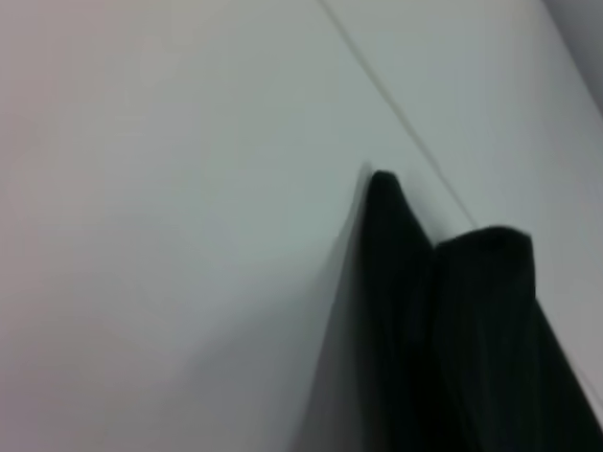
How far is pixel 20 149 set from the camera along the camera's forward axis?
0.16m

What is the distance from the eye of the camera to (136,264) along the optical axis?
179 millimetres

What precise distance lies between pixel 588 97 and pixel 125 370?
0.86m

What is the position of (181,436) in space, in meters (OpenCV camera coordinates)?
(-0.032, 0.057, 0.172)

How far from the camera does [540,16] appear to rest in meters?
0.80

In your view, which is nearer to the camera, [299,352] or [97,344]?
[97,344]

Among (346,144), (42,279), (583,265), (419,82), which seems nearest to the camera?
(42,279)

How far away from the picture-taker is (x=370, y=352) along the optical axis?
256 mm

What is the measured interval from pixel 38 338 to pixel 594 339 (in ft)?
1.53

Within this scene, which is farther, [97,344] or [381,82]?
[381,82]

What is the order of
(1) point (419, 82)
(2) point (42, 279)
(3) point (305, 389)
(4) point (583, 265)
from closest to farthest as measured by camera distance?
(2) point (42, 279)
(3) point (305, 389)
(1) point (419, 82)
(4) point (583, 265)

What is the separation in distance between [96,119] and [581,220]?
1.756ft

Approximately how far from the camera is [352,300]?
0.851ft

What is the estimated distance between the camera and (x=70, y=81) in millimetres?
181

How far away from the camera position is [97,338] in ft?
0.53

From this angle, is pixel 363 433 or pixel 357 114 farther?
pixel 357 114

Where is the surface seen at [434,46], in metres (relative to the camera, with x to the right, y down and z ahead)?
(0.091, -0.123, 0.440)

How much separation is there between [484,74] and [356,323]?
329 mm

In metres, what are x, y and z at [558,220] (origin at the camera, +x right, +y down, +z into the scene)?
(0.217, -0.005, 0.544)

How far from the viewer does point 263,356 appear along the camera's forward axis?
20.7cm

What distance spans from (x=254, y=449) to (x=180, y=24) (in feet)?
0.48

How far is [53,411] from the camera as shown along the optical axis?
0.482ft

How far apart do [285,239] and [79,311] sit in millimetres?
93
